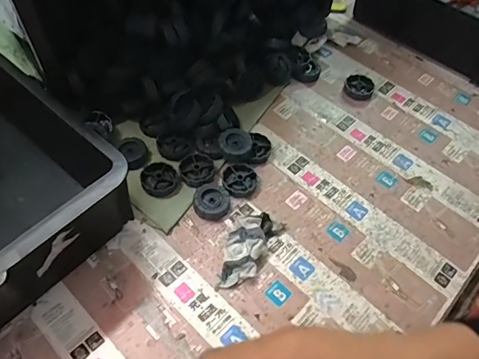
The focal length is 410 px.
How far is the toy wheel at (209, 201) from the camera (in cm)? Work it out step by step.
Opposite edges: (213, 182), (213, 221)
Real size ~ 4.1 cm
Apparent size = 221 - 182 = 39 px
Distance from the camera = focal length * real size / apparent size = 410 * 4.1 / 39 = 43.1 cm
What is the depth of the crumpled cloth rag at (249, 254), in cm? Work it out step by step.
Opposite edges: (266, 212), (220, 288)
Real size ~ 8.8 cm
Apparent size = sqrt((266 - 220)**2 + (288 - 212)**2) = 89 px
Distance from the camera = focal length * real size / apparent size = 410 * 8.8 / 89 = 40.5 cm
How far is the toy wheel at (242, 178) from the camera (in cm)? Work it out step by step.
Opposite edges: (221, 180), (258, 180)
Real size ~ 4.0 cm
Apparent size = 258 - 221 = 37 px
Distance from the camera = focal length * real size / apparent size = 410 * 4.0 / 37 = 44.3 cm
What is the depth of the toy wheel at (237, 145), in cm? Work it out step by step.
Opposite edges: (218, 143), (252, 143)
Real size ~ 3.9 cm
Apparent size = 252 - 218 = 34 px
Distance from the camera = focal length * real size / apparent size = 410 * 3.9 / 34 = 47.0 cm
